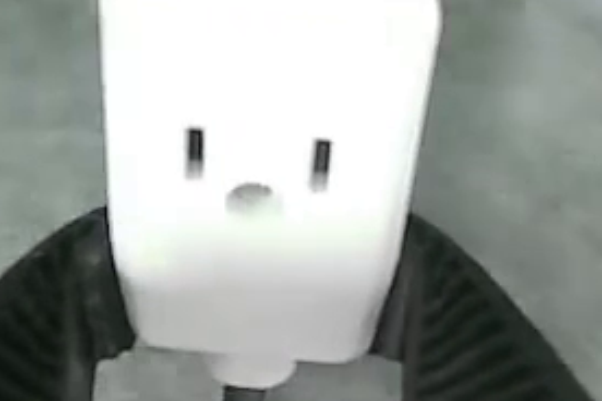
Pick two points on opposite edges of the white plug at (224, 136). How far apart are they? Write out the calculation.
True size ≈ 3.2 cm
Edge pixels: (105, 126), (418, 154)
Apparent size = √((418 − 105)² + (154 − 126)²) = 314 px
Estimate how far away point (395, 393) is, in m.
0.136
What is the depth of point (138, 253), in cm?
10.8
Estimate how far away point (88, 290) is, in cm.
10.8
